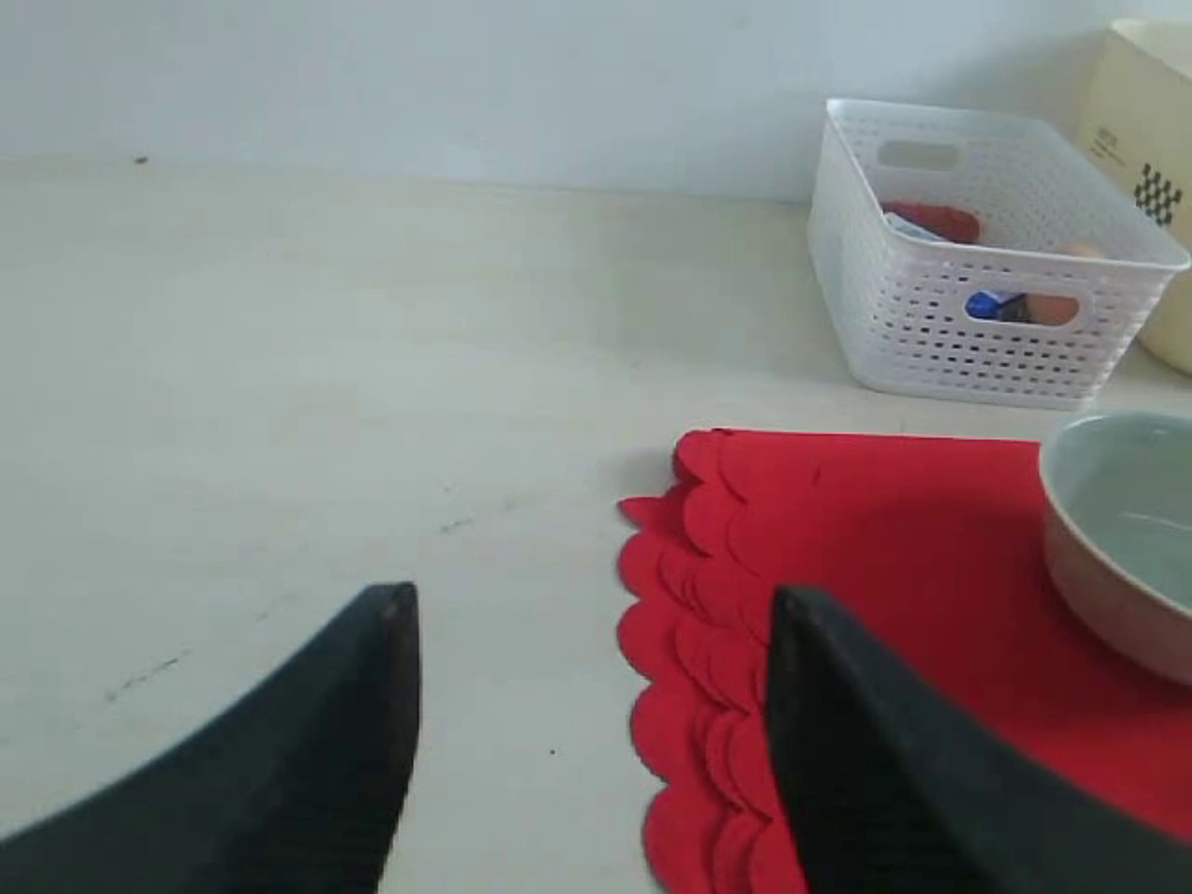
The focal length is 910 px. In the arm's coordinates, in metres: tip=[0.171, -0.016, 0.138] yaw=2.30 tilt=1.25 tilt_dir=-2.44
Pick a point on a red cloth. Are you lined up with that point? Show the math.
Red cloth: pixel (917, 529)
Where the gripper would land, going straight down: below the image
Offset right in the image ≈ 0.150 m
Offset up in the image ≈ 0.198 m
Image right, in the arm's axes = (cos(yaw), sin(yaw)) = (cos(2.30), sin(2.30)) = (-0.666, 0.746)
Image up, in the arm's axes = (-sin(yaw), cos(yaw)) = (-0.746, -0.666)
Move = offset right * image right + offset up * image up = 0.150 * (-0.666, 0.746) + 0.198 * (-0.746, -0.666) = (-0.248, -0.020) m
Goal = tip + move = (0.171, -0.016) + (-0.248, -0.020) = (-0.077, -0.036) m
Distance to move = sqrt((-0.248)^2 + (-0.020)^2) = 0.249 m
Lined up (within 0.02 m)? 0.249 >= 0.02, so no
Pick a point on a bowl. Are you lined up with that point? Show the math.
Bowl: pixel (1114, 474)
Where the gripper would land, going straight down: below the image
Offset right in the image ≈ 0.227 m
Offset up in the image ≈ 0.209 m
Image right, in the arm's axes = (cos(yaw), sin(yaw)) = (cos(2.30), sin(2.30)) = (-0.666, 0.746)
Image up, in the arm's axes = (-sin(yaw), cos(yaw)) = (-0.746, -0.666)
Move = offset right * image right + offset up * image up = 0.227 * (-0.666, 0.746) + 0.209 * (-0.746, -0.666) = (-0.307, 0.030) m
Goal = tip + move = (0.171, -0.016) + (-0.307, 0.030) = (-0.136, 0.014) m
Distance to move = sqrt((-0.307)^2 + 0.030^2) = 0.308 m
Lined up (within 0.02 m)? 0.308 >= 0.02, so no
